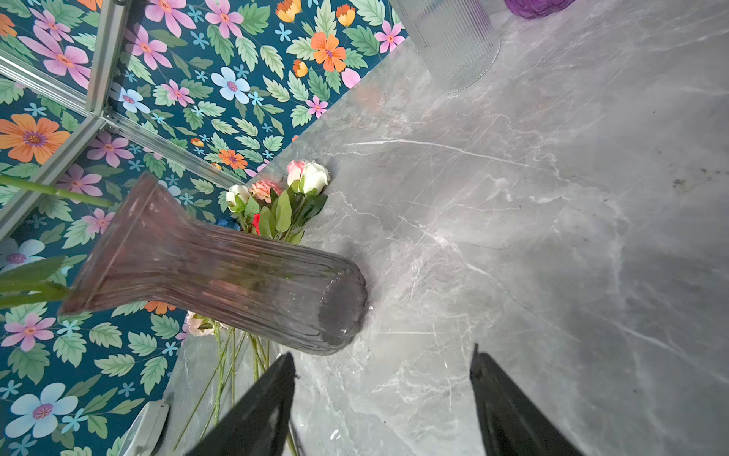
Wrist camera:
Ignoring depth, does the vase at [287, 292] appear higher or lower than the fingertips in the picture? higher
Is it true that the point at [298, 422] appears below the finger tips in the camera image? yes
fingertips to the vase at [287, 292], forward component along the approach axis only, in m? 0.119 m
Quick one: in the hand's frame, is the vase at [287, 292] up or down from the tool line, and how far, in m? 0.071 m down
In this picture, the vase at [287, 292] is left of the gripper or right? left
